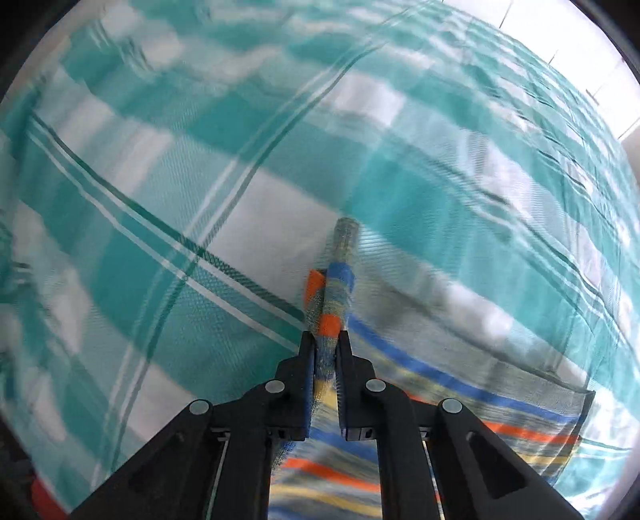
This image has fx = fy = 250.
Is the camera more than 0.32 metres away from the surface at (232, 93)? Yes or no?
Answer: No
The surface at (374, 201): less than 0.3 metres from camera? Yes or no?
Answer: Yes
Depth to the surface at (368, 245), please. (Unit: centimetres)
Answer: Approx. 16.4 centimetres
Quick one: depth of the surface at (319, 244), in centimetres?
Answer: Approx. 16.3 centimetres
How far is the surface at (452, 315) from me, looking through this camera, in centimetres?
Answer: Approx. 15.2 centimetres
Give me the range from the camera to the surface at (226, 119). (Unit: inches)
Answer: Approx. 7.0 inches
